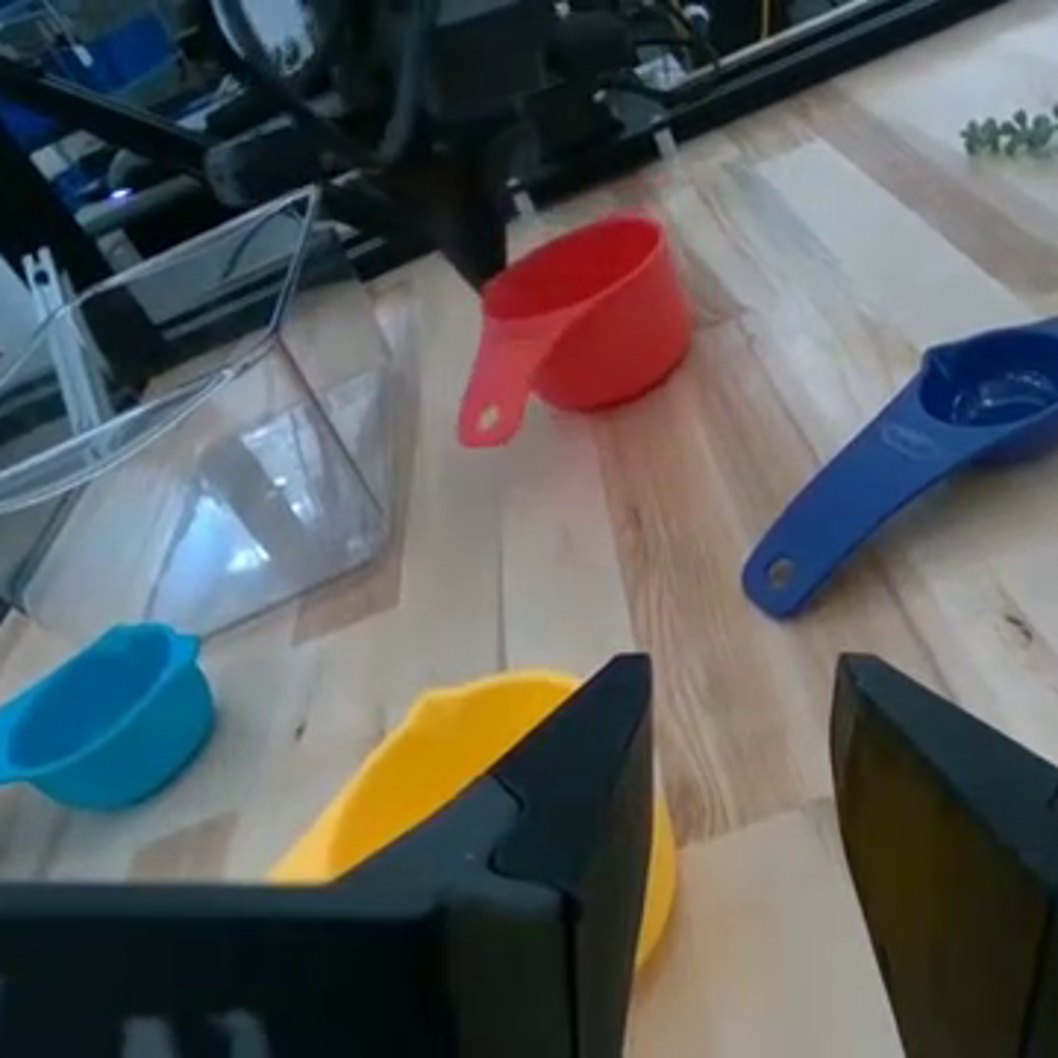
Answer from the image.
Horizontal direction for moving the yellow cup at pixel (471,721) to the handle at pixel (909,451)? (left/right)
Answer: Right.
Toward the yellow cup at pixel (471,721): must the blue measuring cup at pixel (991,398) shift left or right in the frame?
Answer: Left.
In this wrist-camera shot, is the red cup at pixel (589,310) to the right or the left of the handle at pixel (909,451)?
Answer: Left.
